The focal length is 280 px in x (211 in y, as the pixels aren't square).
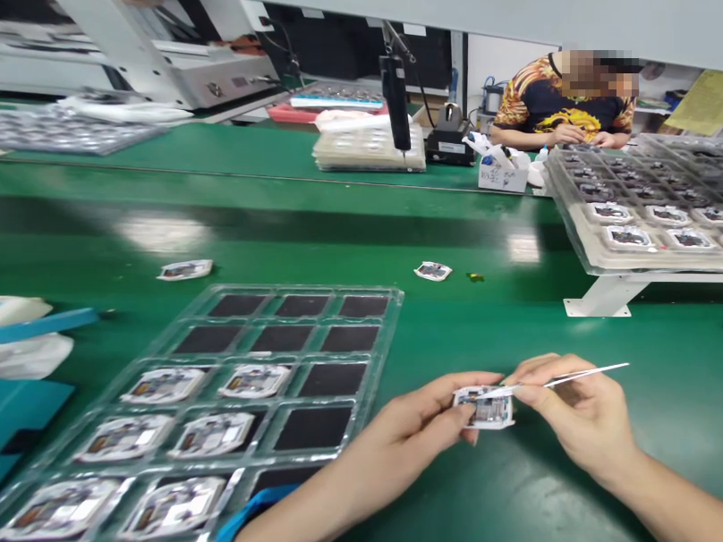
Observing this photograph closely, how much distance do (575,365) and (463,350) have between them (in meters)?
0.184

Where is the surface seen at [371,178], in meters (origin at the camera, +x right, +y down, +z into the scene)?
(0.020, -0.301, 0.768)

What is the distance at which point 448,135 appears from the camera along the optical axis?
0.675m

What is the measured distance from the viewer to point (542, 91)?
2.471 ft

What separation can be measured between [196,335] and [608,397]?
0.451 m

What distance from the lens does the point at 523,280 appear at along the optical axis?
39.9 centimetres

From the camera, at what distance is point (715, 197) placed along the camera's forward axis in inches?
8.39

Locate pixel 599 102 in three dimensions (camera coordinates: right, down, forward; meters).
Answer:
(0.726, -0.778, 0.700)

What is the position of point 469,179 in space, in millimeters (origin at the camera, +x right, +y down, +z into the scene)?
(236, -305, 673)

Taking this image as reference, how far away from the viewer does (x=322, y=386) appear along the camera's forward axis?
37.3 centimetres

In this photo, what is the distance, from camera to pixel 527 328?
1.115ft

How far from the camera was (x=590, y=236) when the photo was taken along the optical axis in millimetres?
224

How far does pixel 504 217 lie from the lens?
2.159 ft

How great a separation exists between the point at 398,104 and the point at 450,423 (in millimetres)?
664

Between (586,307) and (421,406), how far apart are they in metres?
0.280

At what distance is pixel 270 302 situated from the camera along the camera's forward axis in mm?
482
